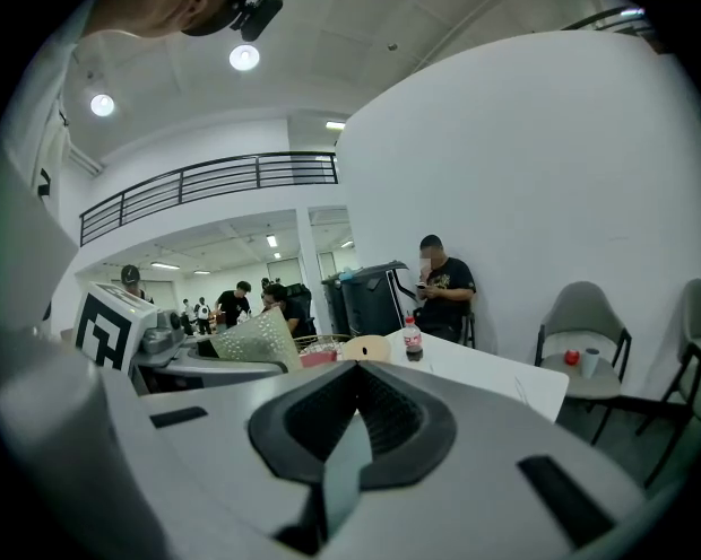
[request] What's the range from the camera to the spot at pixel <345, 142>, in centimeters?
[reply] 255.9
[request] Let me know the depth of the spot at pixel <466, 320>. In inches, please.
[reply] 41.9
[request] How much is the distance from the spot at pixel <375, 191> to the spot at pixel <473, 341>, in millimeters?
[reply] 2051
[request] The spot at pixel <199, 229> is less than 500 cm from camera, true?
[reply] Yes
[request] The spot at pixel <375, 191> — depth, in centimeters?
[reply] 213.0
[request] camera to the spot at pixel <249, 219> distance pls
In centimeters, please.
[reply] 275.8
